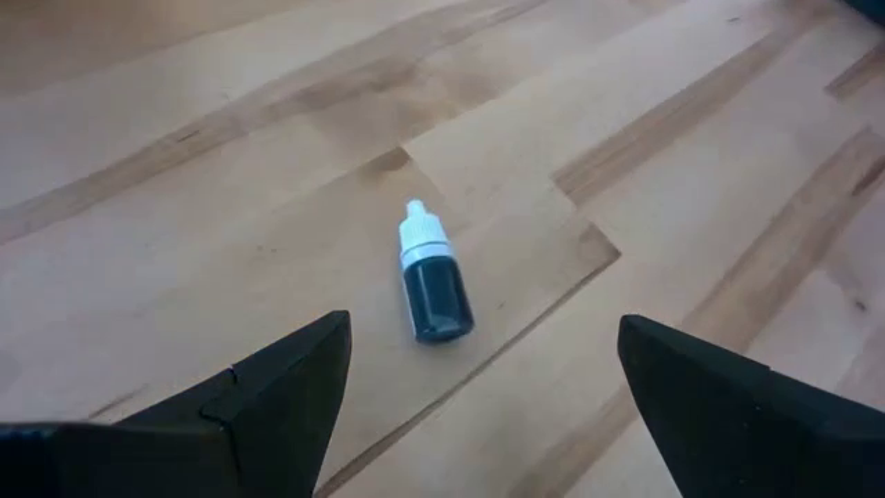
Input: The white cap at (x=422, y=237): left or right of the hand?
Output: left
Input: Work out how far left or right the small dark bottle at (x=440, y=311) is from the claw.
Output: left by 1.2 cm
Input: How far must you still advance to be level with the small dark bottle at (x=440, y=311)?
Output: 2.4 cm
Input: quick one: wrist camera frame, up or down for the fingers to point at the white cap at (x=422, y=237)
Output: up
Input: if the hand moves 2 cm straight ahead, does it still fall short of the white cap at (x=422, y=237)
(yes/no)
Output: yes
